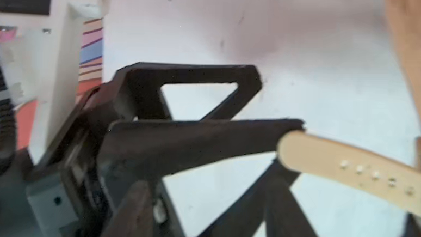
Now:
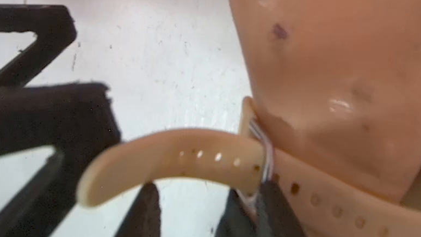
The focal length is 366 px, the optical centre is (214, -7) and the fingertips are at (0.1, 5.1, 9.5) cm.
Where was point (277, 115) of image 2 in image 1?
out of view
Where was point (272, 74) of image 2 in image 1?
out of view
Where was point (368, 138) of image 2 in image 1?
out of view
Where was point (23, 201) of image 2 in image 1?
[253, 185]
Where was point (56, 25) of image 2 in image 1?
[250, 79]
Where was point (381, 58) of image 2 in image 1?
out of view
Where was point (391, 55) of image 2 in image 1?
out of view
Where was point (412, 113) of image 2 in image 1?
out of view
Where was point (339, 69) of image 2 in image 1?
out of view
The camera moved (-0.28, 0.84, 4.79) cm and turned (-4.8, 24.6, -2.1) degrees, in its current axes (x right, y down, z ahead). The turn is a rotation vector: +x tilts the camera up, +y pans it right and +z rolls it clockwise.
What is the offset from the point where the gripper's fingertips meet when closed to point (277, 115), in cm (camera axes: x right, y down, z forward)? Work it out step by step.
Same point in image 1: out of view, so can't triangulate
Depth by eye ≈ 10.9 cm
Right of the camera ≈ 1.9 cm
Down from the camera ≈ 3.4 cm
Offset = (right, down, depth) - fingertips = (1.9, 3.4, 10.9) - (0.1, 5.1, 9.5) = (1.8, -1.7, 1.4) cm
Between the fingers? no
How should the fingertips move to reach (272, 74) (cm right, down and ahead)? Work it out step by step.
Same point in image 1: out of view, so can't triangulate
Depth by eye ≈ 10.9 cm
Right of the camera ≈ 1.7 cm
Down from the camera ≈ 2.2 cm
Offset = (right, down, depth) - fingertips = (1.7, 2.2, 10.9) - (0.1, 5.1, 9.5) = (1.6, -2.9, 1.4) cm
Between the fingers? no
